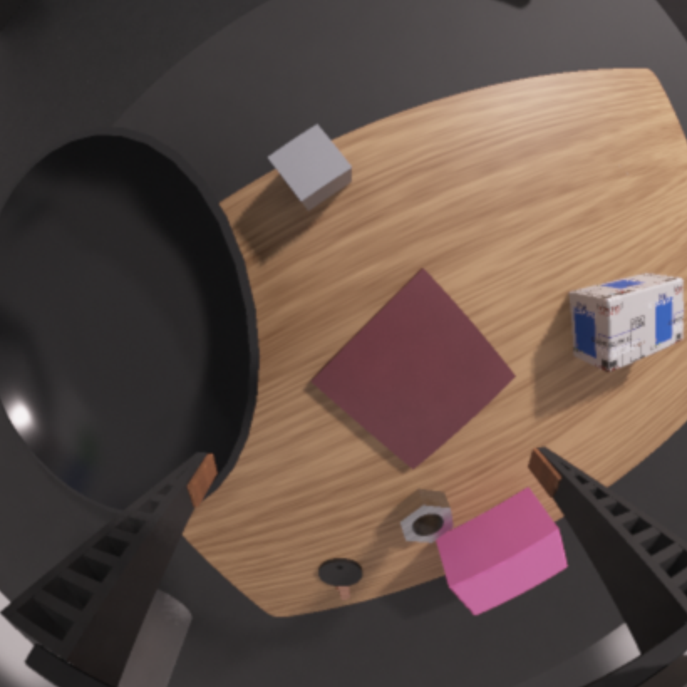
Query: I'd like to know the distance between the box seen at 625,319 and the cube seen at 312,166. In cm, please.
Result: 13.7
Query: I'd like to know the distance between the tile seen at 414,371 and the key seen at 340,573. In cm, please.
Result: 13.6
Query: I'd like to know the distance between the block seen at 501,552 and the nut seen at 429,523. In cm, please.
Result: 4.2
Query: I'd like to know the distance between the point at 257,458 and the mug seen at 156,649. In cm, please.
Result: 19.5
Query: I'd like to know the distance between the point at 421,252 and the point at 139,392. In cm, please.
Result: 14.4
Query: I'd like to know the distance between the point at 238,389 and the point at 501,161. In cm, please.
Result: 14.2
